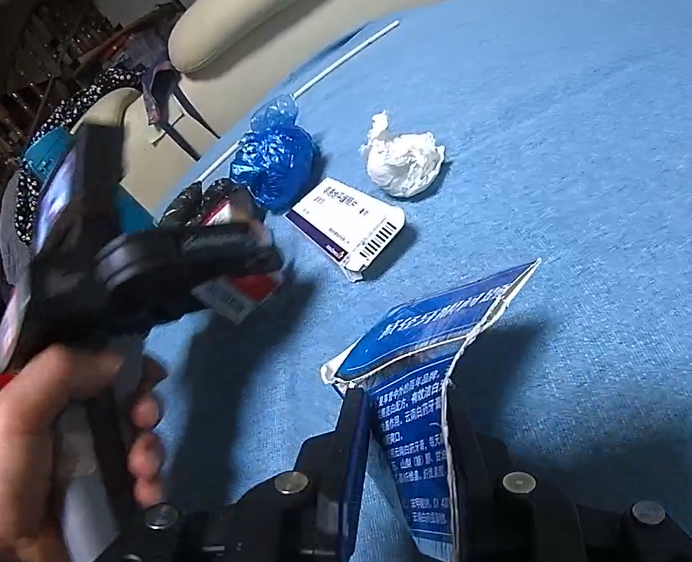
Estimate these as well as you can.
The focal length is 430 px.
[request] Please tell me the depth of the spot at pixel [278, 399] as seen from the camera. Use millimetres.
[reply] 224
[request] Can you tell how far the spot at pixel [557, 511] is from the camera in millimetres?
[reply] 63
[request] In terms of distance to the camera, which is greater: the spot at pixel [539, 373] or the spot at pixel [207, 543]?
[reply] spot at pixel [539, 373]
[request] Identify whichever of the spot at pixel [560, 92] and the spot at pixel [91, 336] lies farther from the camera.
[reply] spot at pixel [560, 92]
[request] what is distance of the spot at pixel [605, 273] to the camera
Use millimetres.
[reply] 155
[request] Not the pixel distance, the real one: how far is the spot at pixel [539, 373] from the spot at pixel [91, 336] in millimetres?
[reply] 180
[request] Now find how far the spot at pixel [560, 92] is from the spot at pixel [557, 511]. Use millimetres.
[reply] 278
